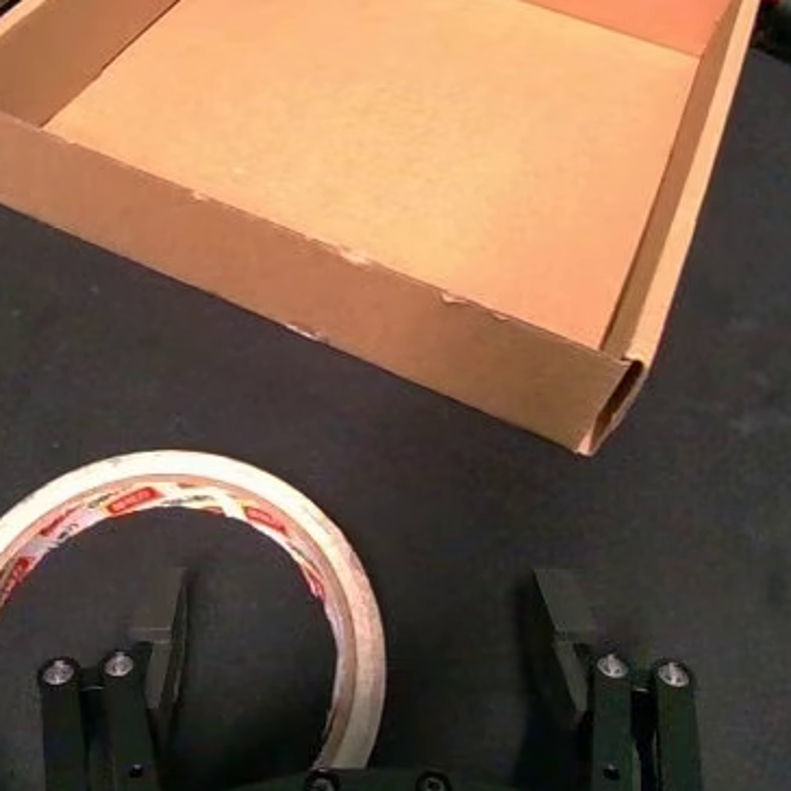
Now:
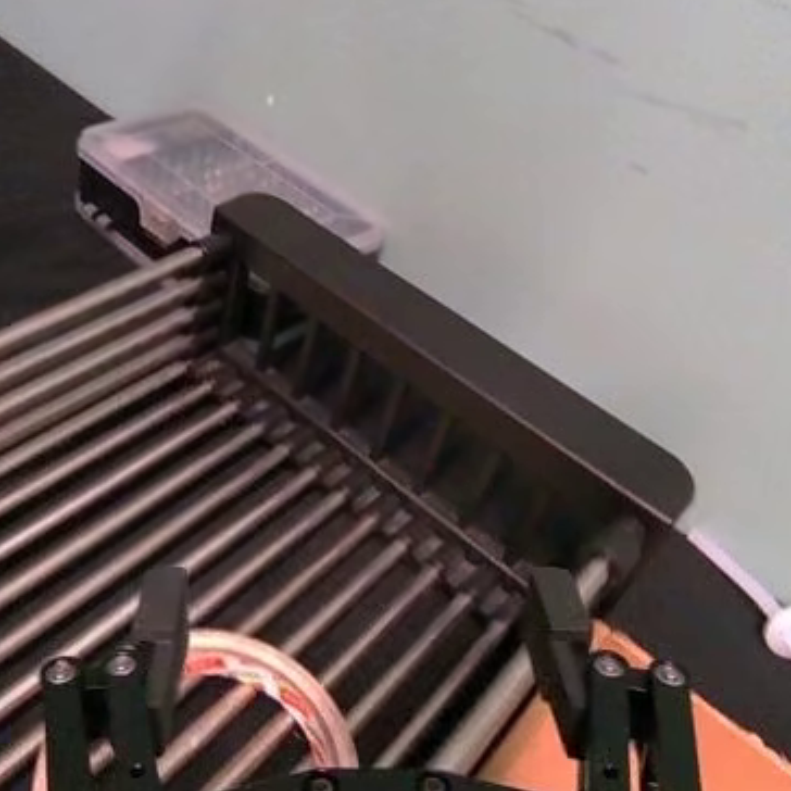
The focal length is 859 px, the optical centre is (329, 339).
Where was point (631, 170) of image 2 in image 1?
out of view
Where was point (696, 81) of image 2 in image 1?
out of view
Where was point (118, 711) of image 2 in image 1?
on the gripper
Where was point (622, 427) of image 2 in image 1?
out of view
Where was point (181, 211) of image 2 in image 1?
out of view
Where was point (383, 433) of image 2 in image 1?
out of view
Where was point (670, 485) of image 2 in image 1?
out of view
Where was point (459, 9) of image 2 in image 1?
out of view
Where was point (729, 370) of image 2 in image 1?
out of view
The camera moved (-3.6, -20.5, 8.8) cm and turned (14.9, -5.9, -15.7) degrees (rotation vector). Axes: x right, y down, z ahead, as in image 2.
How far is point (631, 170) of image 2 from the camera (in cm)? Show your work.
In image 1: out of view, so can't triangulate
Depth by eye ≈ 34.4 cm
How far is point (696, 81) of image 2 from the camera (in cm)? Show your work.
In image 1: out of view, so can't triangulate
Depth by eye ≈ 31.4 cm
